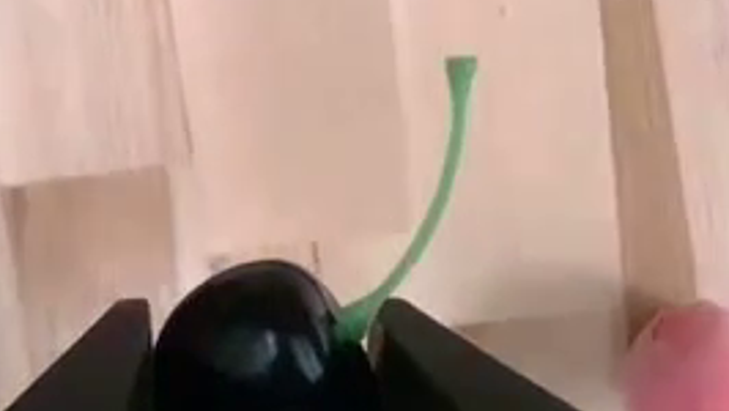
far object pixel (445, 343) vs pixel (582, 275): pixel (582, 275)
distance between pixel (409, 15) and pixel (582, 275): 6.8 cm
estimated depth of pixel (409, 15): 19.4 cm
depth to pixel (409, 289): 20.3 cm
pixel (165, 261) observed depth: 19.4 cm
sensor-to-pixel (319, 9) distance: 19.1 cm
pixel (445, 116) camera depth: 19.9 cm
